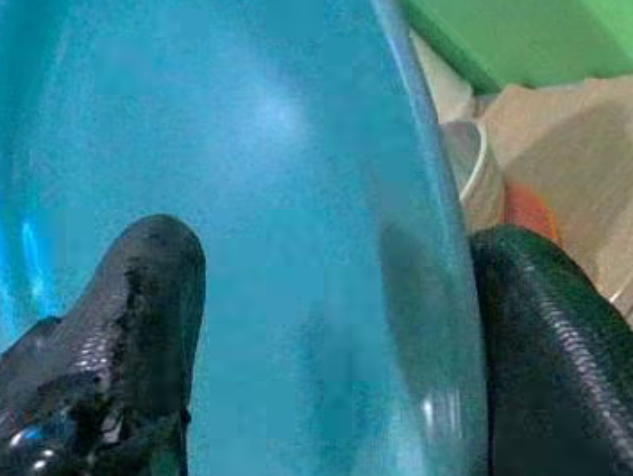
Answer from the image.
What's the depth to the spot at [65, 65] in millimeters?
Answer:
about 187 millimeters
Estimate the distance from the camera to the spot at [612, 246]. Report lengths in millimeters.
Answer:
about 378 millimeters
checking depth order, the spot at [603, 242] or the spot at [185, 151] nearer the camera?
Answer:
the spot at [185, 151]
How far into the scene is the spot at [272, 464], counting from the camera in millimeters?
Answer:
about 152 millimeters
The spot at [378, 63] or the spot at [599, 102]: which one is farther away from the camera?
Answer:
the spot at [599, 102]
How far are the spot at [272, 464] and the spot at [603, 242] from each other in millimeters?
Answer:
about 284 millimeters
Tell me the distance between the spot at [65, 65] and the spot at [599, 102]. Report lengths in millimeters.
Answer:
about 387 millimeters
